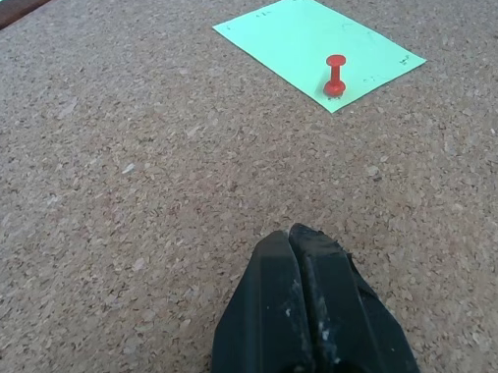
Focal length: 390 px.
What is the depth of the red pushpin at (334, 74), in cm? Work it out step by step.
Actual size ~ 1.5 cm
Endpoints: (334, 54), (334, 97)
Size in the image = 97 - 54 = 43 px
Distance from the camera = focal length * actual size / size in the image = 390 * 1.5 / 43 = 13.6 cm
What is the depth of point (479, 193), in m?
0.117
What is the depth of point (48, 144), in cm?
13.3
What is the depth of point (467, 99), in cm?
14.3
